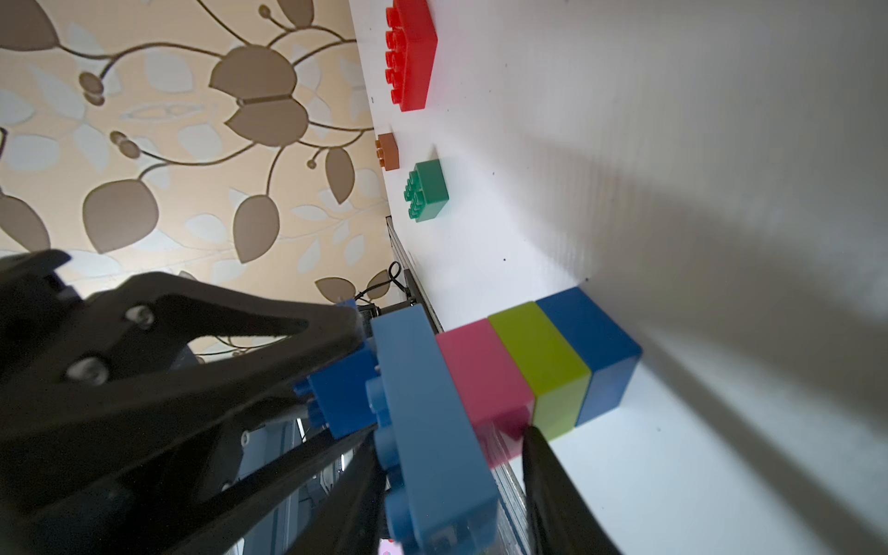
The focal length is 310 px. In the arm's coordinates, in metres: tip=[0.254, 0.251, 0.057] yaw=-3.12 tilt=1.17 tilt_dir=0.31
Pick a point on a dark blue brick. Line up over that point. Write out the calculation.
Dark blue brick: at (341, 389)
Spot straight below the gripper: (597, 378)
Gap right in the picture ≈ -0.033 m
Gap up in the picture ≈ -0.002 m
Picture right, in the arm's axes = (cos(yaw), sin(yaw)) = (cos(-3.12), sin(-3.12)) = (-1.000, -0.022)
Picture up, in the arm's axes = (-sin(yaw), cos(yaw)) = (0.022, -1.000)
Move = gap right × picture right + gap up × picture up = -0.033 × (-1.000, -0.022) + (-0.002) × (0.022, -1.000) = (0.033, 0.003) m
Goal = tip + move = (0.254, 0.251) + (0.033, 0.003) = (0.287, 0.254) m
Distance to move = √(0.033² + 0.003²) = 0.033 m
Lined up already (within 0.02 m)? 0.033 ≥ 0.02, so no
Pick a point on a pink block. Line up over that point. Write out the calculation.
Pink block: at (510, 374)
Spot straight below the gripper: (597, 378)
Gap right in the picture ≈ -0.004 m
Gap up in the picture ≈ 0.020 m
Picture right, in the arm's axes = (cos(yaw), sin(yaw)) = (cos(-3.12), sin(-3.12)) = (-1.000, -0.022)
Picture up, in the arm's axes = (-sin(yaw), cos(yaw)) = (0.022, -1.000)
Move = gap right × picture right + gap up × picture up = -0.004 × (-1.000, -0.022) + 0.020 × (0.022, -1.000) = (0.004, -0.020) m
Goal = tip + move = (0.254, 0.251) + (0.004, -0.020) = (0.258, 0.231) m
Distance to move = √(0.004² + (-0.020)²) = 0.02040 m
Lined up already (within 0.02 m)? 0.02040 ≥ 0.02, so no
